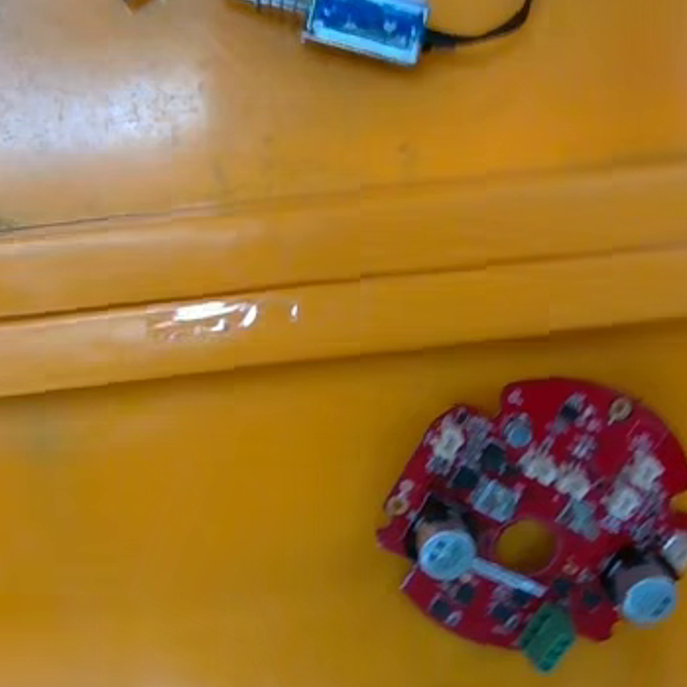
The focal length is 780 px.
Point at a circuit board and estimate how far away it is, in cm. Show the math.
Pixel: (599, 475)
Edge pixels: (426, 611), (655, 415)
Size in the image = sqrt((655 - 426)^2 + (611 - 415)^2) = 301 px
Real size ≈ 9.0 cm
Distance = focal length * real size / size in the image = 780 * 9.0 / 301 = 23.3 cm
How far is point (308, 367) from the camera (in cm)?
22.4
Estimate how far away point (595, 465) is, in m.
0.225
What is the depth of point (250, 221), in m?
0.154
